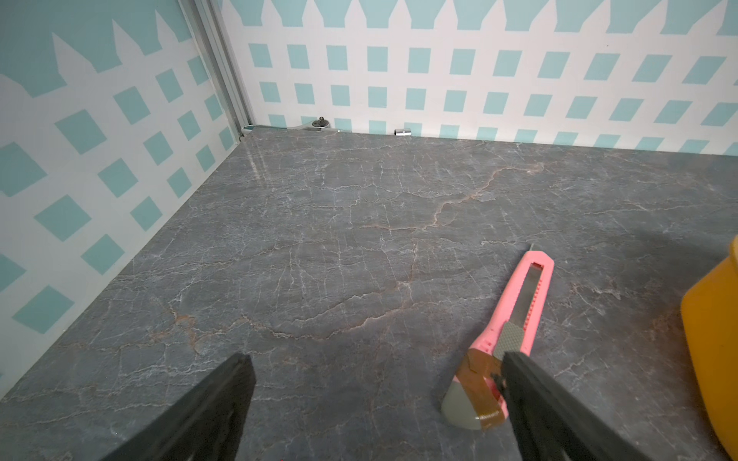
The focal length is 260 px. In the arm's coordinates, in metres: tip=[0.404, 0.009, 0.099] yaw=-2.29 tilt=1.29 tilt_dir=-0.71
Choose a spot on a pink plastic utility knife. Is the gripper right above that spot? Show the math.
Pink plastic utility knife: pixel (472, 407)
Spot straight below the gripper: (374, 428)
Offset right in the image ≈ 0.058 m
Offset up in the image ≈ 0.007 m
Image right, in the arm's axes = (cos(yaw), sin(yaw)) = (cos(-2.29), sin(-2.29)) = (-0.659, -0.752)
Image up, in the arm's axes = (-sin(yaw), cos(yaw)) = (0.752, -0.659)
Move = offset right × image right + offset up × image up = 0.058 × (-0.659, -0.752) + 0.007 × (0.752, -0.659) = (-0.033, -0.048) m
New position = tip + move = (0.404, 0.009) + (-0.033, -0.048) = (0.371, -0.039) m
Length of the move = √((-0.033)² + (-0.048)²) = 0.058 m
Lined up (within 0.02 m)? 0.058 ≥ 0.02, so no
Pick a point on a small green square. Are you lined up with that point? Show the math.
Small green square: pixel (103, 253)
Spot straight below the gripper: (374, 428)
Offset right in the image ≈ -0.282 m
Offset up in the image ≈ 0.141 m
Image right, in the arm's axes = (cos(yaw), sin(yaw)) = (cos(-2.29), sin(-2.29)) = (-0.659, -0.752)
Image up, in the arm's axes = (-sin(yaw), cos(yaw)) = (0.752, -0.659)
Move = offset right × image right + offset up × image up = -0.282 × (-0.659, -0.752) + 0.141 × (0.752, -0.659) = (0.292, 0.119) m
New position = tip + move = (0.404, 0.009) + (0.292, 0.119) = (0.696, 0.128) m
Length of the move = √(0.292² + 0.119²) = 0.315 m
Lined up (within 0.02 m)? 0.315 ≥ 0.02, so no
